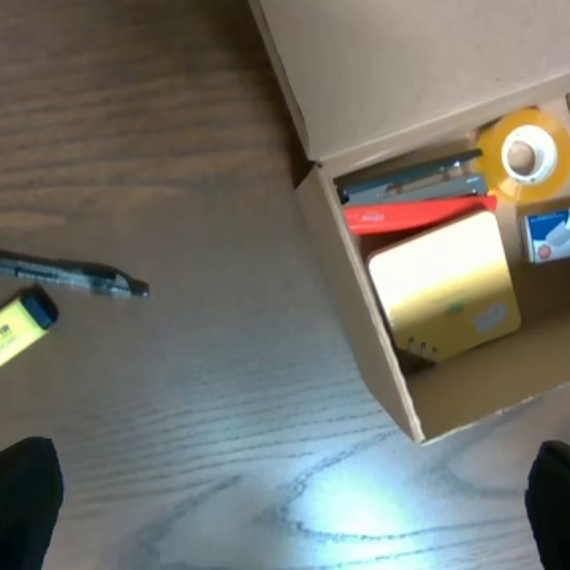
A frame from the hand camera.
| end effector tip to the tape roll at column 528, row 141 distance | 0.29 m. |
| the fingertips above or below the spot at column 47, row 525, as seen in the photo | Above. |
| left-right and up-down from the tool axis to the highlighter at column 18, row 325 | 0.16 m to the left / 0.08 m down. |
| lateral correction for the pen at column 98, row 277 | Left. |
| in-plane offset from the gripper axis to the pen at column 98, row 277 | 0.11 m to the left / 0.06 m down. |
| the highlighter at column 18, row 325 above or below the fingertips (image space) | Above. |
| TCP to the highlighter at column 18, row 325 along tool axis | 0.18 m. |
